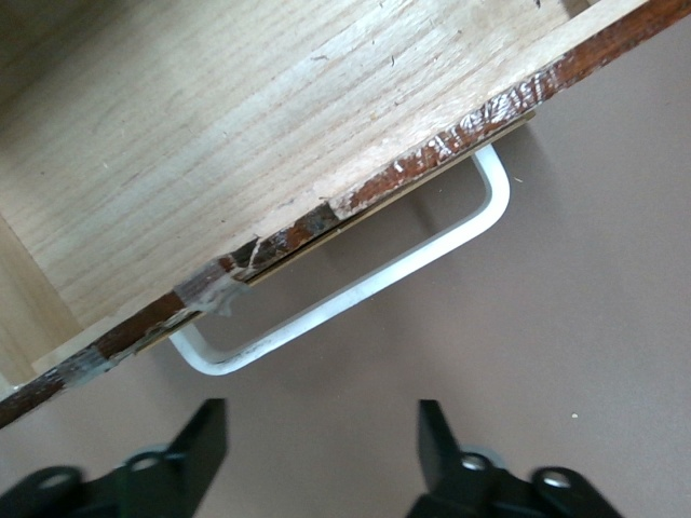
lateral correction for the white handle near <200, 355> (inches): left 2.6
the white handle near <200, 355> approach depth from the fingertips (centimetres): 4.8
